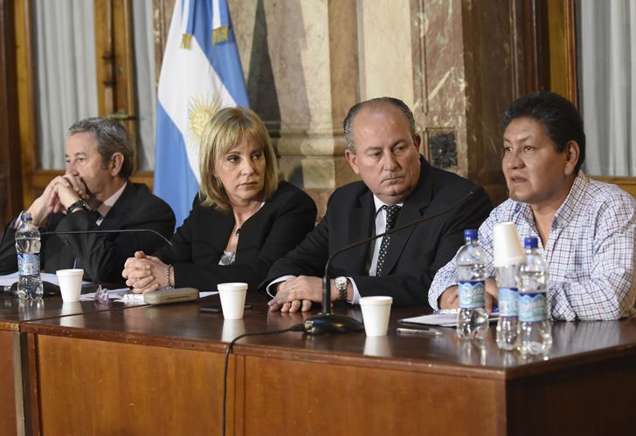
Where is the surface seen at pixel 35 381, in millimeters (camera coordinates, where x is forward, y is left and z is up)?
(6137, 821, -476)

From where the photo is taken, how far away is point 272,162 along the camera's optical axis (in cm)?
807

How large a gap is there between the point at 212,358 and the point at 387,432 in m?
0.80

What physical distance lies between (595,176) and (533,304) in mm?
5431

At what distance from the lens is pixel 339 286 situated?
6.46m

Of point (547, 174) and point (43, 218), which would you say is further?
point (43, 218)

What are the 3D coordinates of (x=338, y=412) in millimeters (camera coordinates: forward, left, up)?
(4746, -46, -437)

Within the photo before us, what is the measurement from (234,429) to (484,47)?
4875mm

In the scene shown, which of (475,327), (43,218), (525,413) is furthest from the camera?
(43,218)

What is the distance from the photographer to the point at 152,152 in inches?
542

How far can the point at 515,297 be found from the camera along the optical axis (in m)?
4.83

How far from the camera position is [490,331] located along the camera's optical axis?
513cm

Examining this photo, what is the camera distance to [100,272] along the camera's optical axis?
27.3ft

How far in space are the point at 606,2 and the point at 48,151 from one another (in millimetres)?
6471

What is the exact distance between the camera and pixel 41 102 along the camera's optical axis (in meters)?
15.4

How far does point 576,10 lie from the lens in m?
10.0

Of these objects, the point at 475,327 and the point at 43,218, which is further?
the point at 43,218

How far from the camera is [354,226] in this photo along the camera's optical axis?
7172mm

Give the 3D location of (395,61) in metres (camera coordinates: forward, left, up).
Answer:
(10.24, -0.37, 0.76)

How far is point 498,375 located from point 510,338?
2.11 ft

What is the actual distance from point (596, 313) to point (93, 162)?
402cm

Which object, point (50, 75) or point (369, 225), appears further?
point (50, 75)

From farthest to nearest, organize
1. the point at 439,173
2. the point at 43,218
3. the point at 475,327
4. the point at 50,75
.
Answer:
the point at 50,75, the point at 43,218, the point at 439,173, the point at 475,327
